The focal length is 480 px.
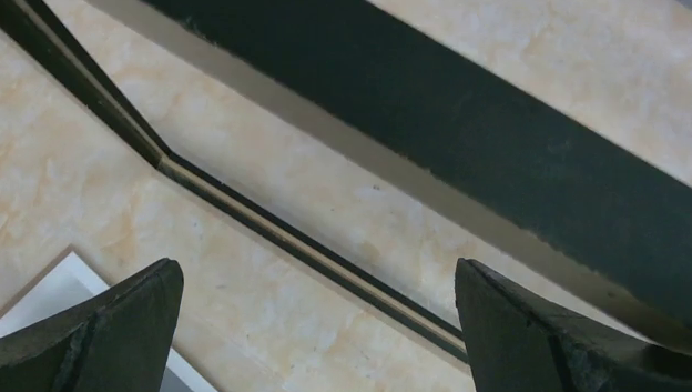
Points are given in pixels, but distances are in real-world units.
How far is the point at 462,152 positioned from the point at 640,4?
57.7cm

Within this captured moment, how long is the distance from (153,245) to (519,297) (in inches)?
13.35

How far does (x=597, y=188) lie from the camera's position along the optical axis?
0.265 ft

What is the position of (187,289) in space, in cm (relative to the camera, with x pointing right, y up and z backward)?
(-12.8, -7.5, -37.8)

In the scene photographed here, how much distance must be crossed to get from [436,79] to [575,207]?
0.101ft

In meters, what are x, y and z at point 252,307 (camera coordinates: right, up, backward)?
(-0.076, -0.089, -0.382)

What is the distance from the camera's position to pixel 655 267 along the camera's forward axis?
7.8 cm

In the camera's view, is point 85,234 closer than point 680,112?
Yes

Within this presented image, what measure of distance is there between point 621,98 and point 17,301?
577 millimetres

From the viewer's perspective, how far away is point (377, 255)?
409 millimetres

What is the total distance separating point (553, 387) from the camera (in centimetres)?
8.5

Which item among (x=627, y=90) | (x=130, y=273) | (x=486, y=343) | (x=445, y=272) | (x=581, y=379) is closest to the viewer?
(x=581, y=379)

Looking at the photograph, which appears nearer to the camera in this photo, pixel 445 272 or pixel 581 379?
pixel 581 379

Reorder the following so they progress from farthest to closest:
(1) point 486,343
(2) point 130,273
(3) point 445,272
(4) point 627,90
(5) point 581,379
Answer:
(4) point 627,90 → (3) point 445,272 → (2) point 130,273 → (1) point 486,343 → (5) point 581,379

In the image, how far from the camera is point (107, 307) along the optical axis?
94 mm

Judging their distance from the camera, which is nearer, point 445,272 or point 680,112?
point 445,272

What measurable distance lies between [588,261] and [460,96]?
0.033 meters

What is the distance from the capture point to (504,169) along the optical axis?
0.261 ft

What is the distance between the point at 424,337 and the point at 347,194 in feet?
0.442

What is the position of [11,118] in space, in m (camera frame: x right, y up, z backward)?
(-0.289, 0.067, -0.394)

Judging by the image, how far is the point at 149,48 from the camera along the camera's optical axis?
0.432 metres

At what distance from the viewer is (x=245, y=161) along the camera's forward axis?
41.6 centimetres

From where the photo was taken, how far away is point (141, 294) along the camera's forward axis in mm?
109
